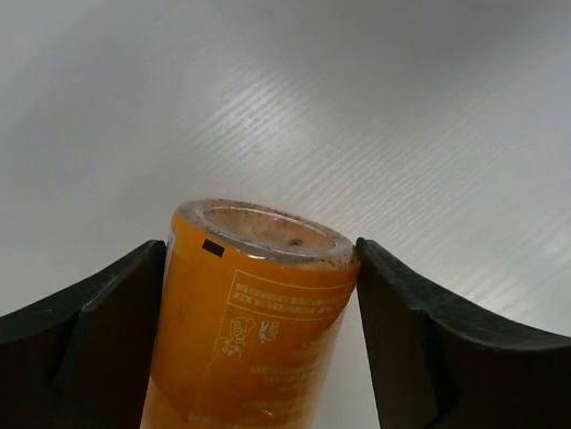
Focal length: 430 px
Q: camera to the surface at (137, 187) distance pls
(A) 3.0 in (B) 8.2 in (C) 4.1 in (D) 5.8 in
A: (B)
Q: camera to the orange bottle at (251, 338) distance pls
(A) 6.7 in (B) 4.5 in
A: (B)
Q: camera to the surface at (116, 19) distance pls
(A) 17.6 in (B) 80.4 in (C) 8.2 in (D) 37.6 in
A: (C)
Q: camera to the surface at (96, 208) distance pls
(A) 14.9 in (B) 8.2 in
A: (B)
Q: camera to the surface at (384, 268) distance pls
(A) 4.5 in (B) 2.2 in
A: (A)
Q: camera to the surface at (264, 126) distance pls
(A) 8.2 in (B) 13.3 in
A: (A)
